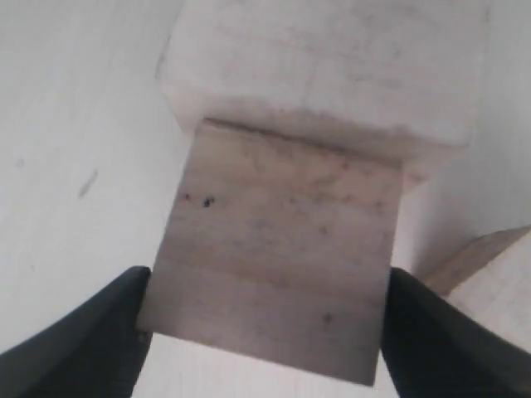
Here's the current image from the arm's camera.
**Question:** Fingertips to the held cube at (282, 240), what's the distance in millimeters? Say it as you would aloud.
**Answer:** Twenty-three millimetres.

